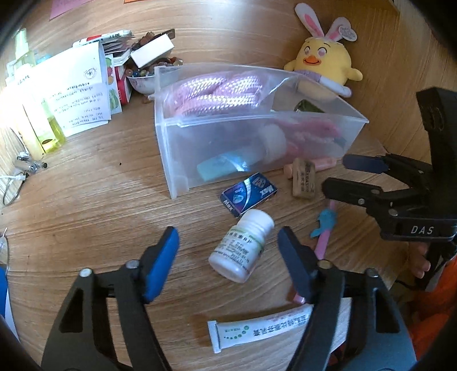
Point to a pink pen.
324,238

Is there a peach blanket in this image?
No

